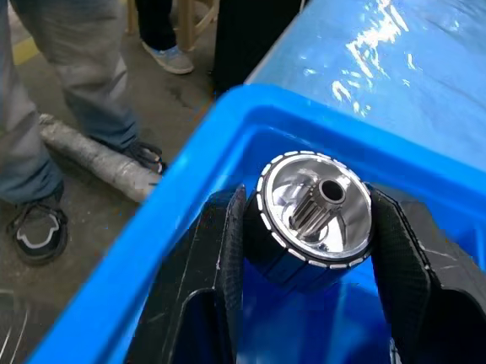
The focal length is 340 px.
[request] Moving the blue tray at 336,326 the least distance sideways to touch a side border, which border, left or right, would it touch?
[reply] right
[request] To centre the blue tray at 336,326 in view, should the wrist camera pan right or left?
[reply] right
